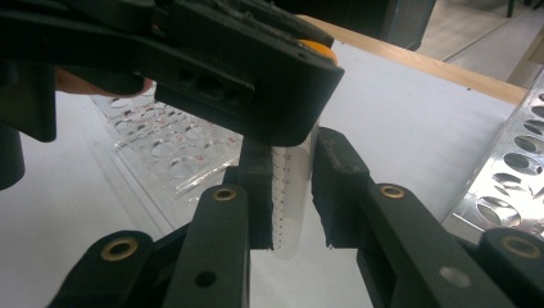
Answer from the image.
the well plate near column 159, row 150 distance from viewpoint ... 18.0 cm
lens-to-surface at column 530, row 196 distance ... 14.4 cm
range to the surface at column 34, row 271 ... 19.0 cm
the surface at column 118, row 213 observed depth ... 22.4 cm
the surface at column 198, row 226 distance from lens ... 6.1 cm
